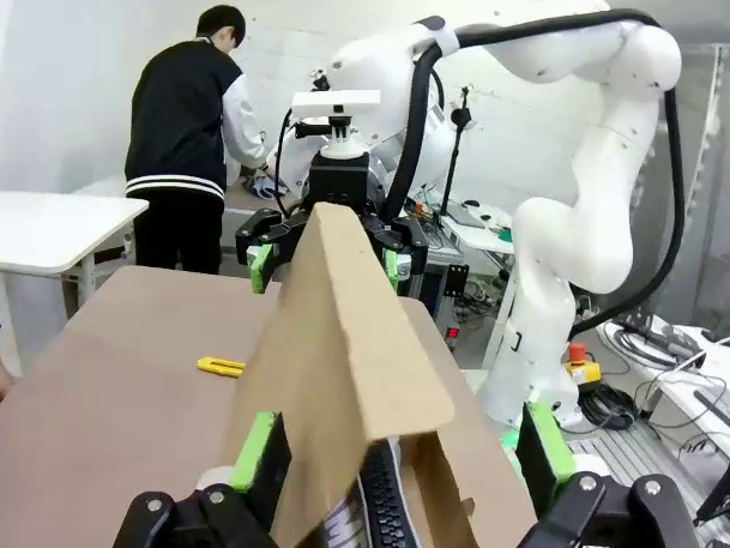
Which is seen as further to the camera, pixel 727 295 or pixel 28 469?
pixel 727 295

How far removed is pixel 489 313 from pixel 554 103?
5.988 ft

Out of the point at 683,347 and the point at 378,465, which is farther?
the point at 683,347

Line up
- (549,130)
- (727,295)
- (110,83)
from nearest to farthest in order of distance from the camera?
(110,83) < (727,295) < (549,130)

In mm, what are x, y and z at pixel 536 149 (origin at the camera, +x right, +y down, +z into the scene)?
(1409, -1034, 3308)

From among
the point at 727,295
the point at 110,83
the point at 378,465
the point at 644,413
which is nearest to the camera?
the point at 378,465

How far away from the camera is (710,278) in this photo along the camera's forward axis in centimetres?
251.1

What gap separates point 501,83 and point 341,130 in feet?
10.472

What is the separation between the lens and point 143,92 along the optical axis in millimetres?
1252

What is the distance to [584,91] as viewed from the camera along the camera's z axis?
10.403 feet

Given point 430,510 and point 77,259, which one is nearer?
point 430,510

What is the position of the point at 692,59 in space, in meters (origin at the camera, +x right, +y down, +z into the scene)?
(2.463, -1.644, 2.329)

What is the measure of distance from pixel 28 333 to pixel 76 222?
3.673ft

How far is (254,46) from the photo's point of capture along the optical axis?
8.858 feet

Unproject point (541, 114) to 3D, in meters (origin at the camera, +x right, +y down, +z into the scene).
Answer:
(1.433, -1.309, 3.201)

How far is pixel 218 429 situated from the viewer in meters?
0.422

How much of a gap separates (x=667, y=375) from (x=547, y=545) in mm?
951

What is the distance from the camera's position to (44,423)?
35.3 centimetres

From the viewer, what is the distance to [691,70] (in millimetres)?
2350

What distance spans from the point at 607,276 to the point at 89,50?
8.061 feet

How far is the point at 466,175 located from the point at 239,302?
288.8cm

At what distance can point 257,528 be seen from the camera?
0.285 ft

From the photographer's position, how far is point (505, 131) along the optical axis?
3.213 meters
